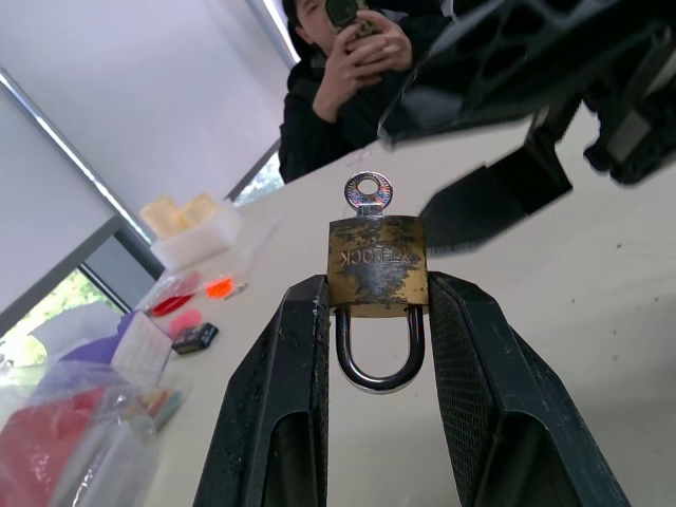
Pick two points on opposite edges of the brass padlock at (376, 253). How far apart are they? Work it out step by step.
Physical size ≈ 5.8 cm
Endpoints: (372, 172), (384, 392)
Size in the image = sqrt((384 - 372)^2 + (392 - 172)^2) = 220 px
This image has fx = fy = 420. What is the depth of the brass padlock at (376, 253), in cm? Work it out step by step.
Distance from the camera = focal length * physical size / size in the image = 420 * 5.8 / 220 = 11.1 cm
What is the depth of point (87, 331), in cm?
38.4
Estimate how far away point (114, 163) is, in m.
0.915
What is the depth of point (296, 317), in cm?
7.5
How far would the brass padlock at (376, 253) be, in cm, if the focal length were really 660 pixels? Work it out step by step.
Distance from the camera = focal length * physical size / size in the image = 660 * 5.8 / 220 = 17.4 cm
